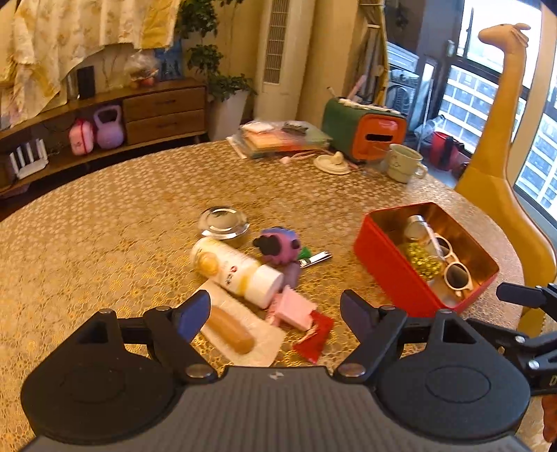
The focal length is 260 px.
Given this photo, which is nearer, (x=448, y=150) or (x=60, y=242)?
(x=60, y=242)

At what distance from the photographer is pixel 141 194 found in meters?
0.44

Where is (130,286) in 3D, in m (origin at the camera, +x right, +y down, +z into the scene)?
(-0.184, 0.069, 0.289)

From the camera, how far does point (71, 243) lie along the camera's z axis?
322 millimetres

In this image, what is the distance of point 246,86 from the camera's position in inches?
60.24

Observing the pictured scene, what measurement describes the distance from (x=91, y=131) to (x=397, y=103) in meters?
2.28

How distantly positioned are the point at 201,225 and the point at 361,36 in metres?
1.65

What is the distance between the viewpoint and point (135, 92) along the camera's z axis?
3.882 ft

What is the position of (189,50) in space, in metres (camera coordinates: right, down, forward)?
(-0.570, -1.207, 1.364)

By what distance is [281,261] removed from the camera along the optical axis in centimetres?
32.8

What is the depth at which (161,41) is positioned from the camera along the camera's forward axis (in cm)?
115.5

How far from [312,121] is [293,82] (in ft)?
1.08

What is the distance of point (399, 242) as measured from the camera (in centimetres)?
41.0

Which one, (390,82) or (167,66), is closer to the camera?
(167,66)

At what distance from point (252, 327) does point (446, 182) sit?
250.1 centimetres

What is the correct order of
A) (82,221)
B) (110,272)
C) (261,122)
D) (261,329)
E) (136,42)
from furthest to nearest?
(136,42) → (261,122) → (82,221) → (110,272) → (261,329)

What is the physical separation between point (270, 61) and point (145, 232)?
1.59 metres

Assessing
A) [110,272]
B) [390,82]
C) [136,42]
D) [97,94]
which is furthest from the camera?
[390,82]

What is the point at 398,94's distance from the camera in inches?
70.43

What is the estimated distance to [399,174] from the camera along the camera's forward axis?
0.57 m

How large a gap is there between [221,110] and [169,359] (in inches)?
65.85

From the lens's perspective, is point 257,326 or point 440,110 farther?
point 440,110

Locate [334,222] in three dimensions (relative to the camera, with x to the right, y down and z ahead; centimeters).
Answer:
(10.0, -1.6, 43.4)
